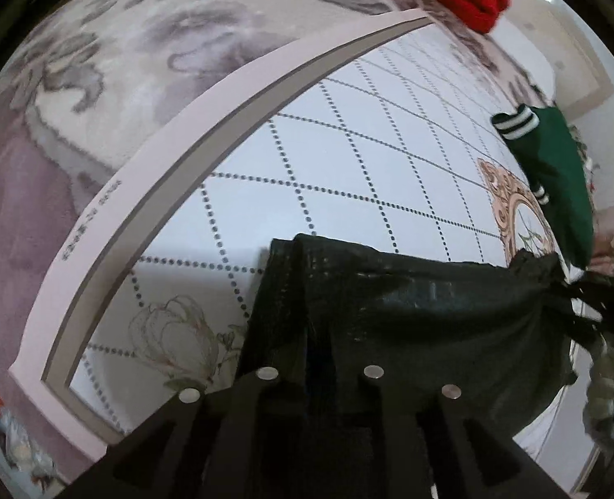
Looking through the camera, the surface at (297, 288) is about 14.0 centimeters away.
From the viewpoint of this photo, the black leather jacket at (413, 320) is 15.9 centimeters away.
The range from the camera to the white bedspread at (351, 151) is 19.2 centimeters.
The surface at (434, 92) is more remote from the camera than the surface at (356, 74) by 4.5 centimeters.
Measured in 3D, the distance from the surface at (297, 288) to the black leather jacket at (413, 320) is 8.6 centimeters.
The range from the camera to the surface at (311, 104) is 18.8 centimeters.
